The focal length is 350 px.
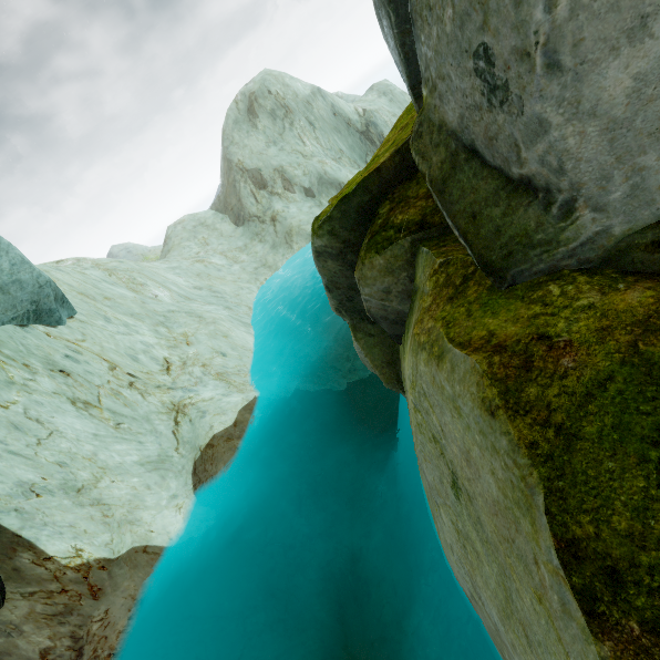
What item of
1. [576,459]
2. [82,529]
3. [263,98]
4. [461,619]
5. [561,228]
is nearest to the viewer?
[576,459]

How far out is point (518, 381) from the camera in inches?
109

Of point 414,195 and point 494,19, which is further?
point 414,195

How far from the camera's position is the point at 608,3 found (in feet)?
6.83

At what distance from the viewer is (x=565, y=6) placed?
2.13 meters

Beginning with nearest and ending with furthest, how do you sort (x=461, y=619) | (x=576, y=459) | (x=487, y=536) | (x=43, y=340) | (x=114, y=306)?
(x=576, y=459) → (x=487, y=536) → (x=461, y=619) → (x=43, y=340) → (x=114, y=306)

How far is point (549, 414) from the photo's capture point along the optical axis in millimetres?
2537

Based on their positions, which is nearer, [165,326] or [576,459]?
[576,459]

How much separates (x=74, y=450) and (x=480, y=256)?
15820 mm

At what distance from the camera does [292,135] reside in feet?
117

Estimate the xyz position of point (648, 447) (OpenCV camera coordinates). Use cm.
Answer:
(193, 71, 212)

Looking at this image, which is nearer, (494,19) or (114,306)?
(494,19)

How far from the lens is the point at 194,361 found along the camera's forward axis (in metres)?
18.4

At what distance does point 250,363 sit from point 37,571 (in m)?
11.4

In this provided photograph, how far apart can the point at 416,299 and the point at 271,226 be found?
95.9 ft

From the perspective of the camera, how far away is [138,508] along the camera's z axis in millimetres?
13238

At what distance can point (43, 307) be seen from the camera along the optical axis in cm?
1482

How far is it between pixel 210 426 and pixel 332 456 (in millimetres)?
5388

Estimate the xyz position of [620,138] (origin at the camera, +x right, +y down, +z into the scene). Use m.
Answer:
(1.99, -1.31, 2.42)

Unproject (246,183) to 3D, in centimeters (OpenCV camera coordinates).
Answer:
(-802, -1411, 3427)

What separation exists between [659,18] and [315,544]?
14166 millimetres

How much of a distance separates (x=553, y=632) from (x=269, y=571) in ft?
39.6

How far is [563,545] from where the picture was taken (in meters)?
2.33
